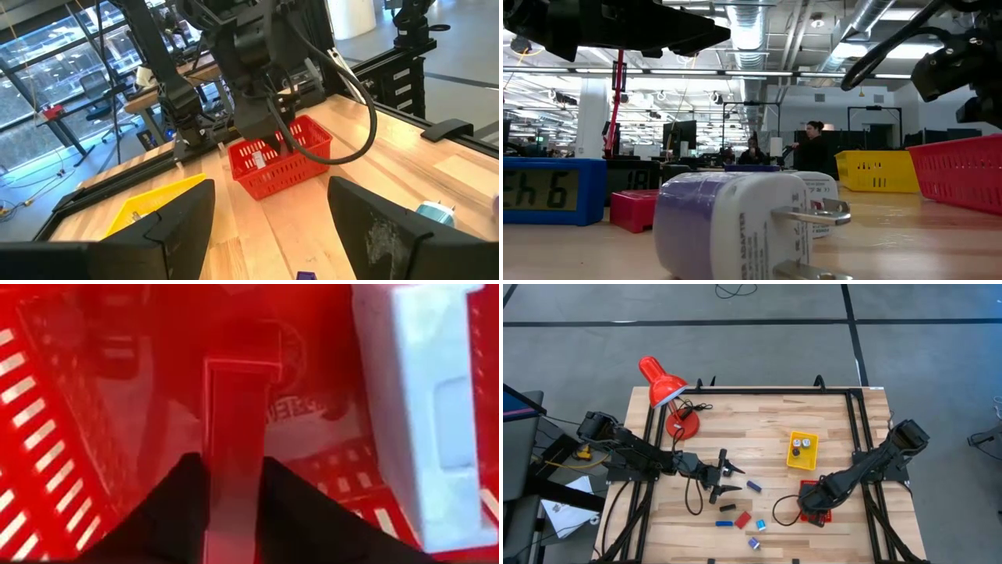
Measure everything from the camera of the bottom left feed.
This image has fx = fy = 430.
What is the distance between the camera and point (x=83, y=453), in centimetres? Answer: About 13 cm.
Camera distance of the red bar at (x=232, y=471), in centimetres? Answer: About 9 cm.
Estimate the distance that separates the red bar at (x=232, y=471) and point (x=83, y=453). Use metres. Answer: About 0.06 m.
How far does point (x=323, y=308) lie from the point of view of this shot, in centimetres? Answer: About 12 cm.
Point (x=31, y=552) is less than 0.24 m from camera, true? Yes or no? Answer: Yes.
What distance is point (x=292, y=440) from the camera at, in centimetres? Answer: About 13 cm.
